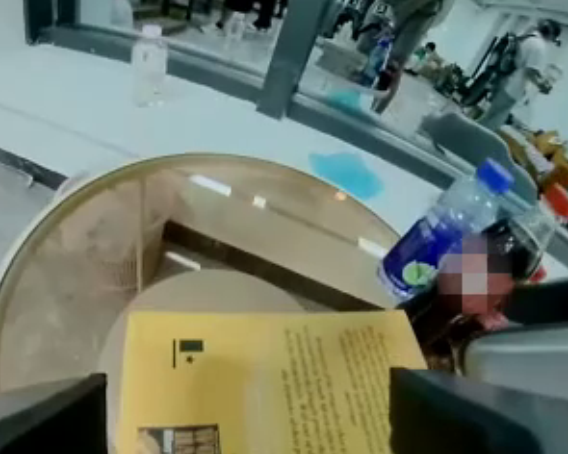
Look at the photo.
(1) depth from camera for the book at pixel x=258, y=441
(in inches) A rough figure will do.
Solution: Approx. 6 inches
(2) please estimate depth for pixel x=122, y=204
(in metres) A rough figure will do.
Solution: Approx. 0.40 metres
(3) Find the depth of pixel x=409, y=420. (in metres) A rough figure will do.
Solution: Approx. 0.09 metres
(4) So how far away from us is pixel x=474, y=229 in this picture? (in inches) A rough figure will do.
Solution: Approx. 12 inches
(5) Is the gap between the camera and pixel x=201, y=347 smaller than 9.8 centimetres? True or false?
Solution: False
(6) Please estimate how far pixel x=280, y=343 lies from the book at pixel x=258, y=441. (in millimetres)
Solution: Approx. 69 millimetres
